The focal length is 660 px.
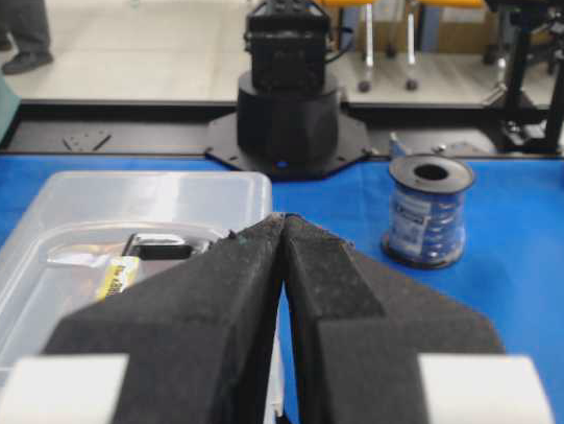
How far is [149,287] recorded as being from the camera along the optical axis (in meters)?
0.079

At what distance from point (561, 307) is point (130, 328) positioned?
0.066 m

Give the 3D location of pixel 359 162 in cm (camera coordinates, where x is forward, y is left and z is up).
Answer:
(79.3, -9.2, 5.9)

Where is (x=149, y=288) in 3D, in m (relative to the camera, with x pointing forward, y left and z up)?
(0.078, 0.016, -0.009)

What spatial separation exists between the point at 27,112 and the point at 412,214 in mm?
575

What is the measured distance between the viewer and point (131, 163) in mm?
783

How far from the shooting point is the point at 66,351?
0.062m

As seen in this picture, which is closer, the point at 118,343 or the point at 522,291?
the point at 118,343

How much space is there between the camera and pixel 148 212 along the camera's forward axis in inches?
25.27

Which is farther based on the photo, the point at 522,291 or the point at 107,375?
the point at 522,291

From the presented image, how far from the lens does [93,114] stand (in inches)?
35.66

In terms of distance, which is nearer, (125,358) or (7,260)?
(125,358)

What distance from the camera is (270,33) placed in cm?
70.3

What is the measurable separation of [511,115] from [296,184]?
35.7 cm

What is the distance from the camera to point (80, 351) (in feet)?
0.202

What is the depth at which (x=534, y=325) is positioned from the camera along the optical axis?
10.1 centimetres
